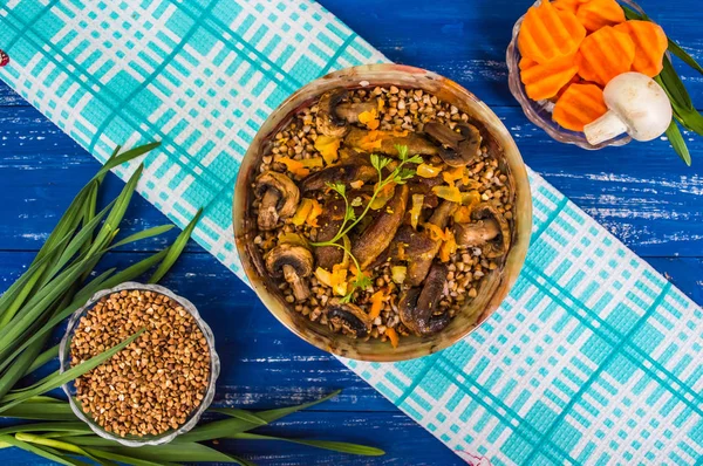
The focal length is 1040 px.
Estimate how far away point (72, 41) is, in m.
0.725
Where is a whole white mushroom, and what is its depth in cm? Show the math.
Position in the image: (632, 110)
Endpoints: (585, 132), (666, 93)
Size in pixels = √((666 − 585)² + (132 − 93)²) = 90 px
Physical size ≈ 5.7 cm
Distance = focal length × physical size / size in pixels = 1040 × 5.7 / 90 = 65.9 cm
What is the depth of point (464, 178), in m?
0.647
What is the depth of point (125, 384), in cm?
69.4
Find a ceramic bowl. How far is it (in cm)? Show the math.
Position in the image: (468, 310)
Endpoints: (322, 348), (449, 81)
Size in pixels = √((449 − 322)² + (348 − 81)²) = 296 px
Physical size ≈ 18.5 cm
Distance = focal length × physical size / size in pixels = 1040 × 18.5 / 296 = 65.0 cm
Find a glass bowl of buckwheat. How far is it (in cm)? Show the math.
Position in the image: (141, 368)
Endpoints: (121, 285), (159, 444)
Size in pixels = √((159 − 121)² + (444 − 285)²) = 163 px
Physical size ≈ 11.0 cm
Distance = focal length × physical size / size in pixels = 1040 × 11.0 / 163 = 70.2 cm
